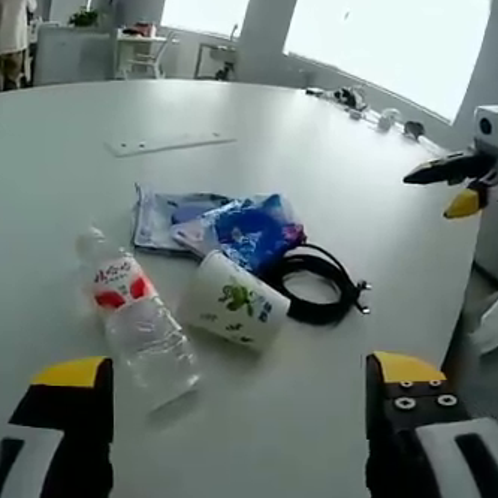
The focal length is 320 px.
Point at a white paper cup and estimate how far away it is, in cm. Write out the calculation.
Location: (228, 302)
Edges: (192, 283), (280, 327)
Apparent span = √((280 - 192)² + (327 - 283)²) = 98 px
Actual span ≈ 8.1 cm
Distance = focal length · actual span / apparent span = 320 · 8.1 / 98 = 26.4 cm
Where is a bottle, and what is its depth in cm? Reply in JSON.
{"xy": [145, 335], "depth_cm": 21.2}
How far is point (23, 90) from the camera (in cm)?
75.1
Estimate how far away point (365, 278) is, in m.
0.396
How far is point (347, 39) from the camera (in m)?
2.328
